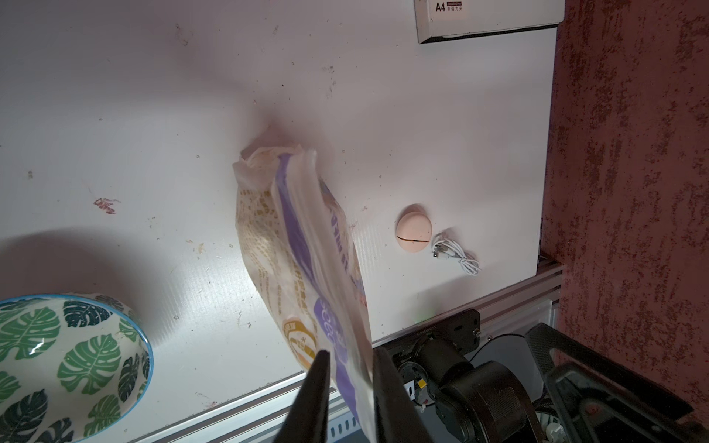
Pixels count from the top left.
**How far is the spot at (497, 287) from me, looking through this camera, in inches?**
roughly 16.7 inches

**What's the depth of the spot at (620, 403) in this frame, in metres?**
roughly 0.107 metres

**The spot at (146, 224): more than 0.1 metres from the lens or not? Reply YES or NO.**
YES

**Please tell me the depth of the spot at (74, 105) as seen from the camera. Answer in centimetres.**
roughly 19.7 centimetres

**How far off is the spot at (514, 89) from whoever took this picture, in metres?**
roughly 0.347 metres

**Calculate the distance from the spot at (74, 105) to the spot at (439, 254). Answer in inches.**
roughly 15.8 inches

